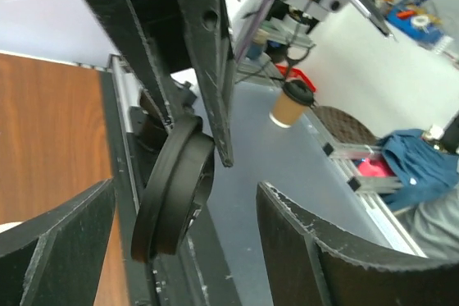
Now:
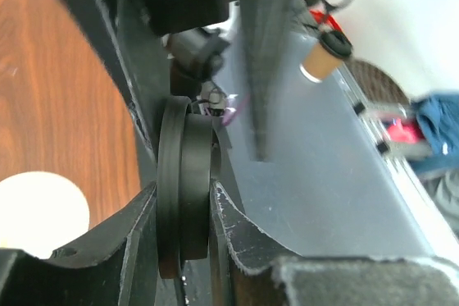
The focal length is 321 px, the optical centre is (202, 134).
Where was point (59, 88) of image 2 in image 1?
[39, 146]
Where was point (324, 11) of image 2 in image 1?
[286, 65]
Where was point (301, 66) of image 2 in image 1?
[270, 114]
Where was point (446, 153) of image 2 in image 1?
[414, 184]
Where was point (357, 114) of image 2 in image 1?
[328, 155]
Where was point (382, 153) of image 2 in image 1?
[355, 190]
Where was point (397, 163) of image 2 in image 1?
[370, 198]
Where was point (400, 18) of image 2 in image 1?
[360, 68]
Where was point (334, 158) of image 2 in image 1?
[309, 197]
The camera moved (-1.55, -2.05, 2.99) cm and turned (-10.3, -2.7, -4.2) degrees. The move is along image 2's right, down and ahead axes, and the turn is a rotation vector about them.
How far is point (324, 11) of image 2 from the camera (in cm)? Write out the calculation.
Same point in image 1: (286, 65)
Lens distortion: small
Without the rotation = (286, 65) rotated by (10.3, 2.7, 4.2) degrees = (315, 8)
Disparity in x = 315 - 324 = -9 px, too small to triangulate
Estimated depth ≈ 97.0 cm
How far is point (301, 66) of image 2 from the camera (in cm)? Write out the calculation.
Same point in image 1: (270, 114)
Lens distortion: small
Without the rotation = (270, 114) rotated by (10.3, 2.7, 4.2) degrees = (292, 60)
Disparity in x = 292 - 301 = -9 px, too small to triangulate
Estimated depth ≈ 78.9 cm
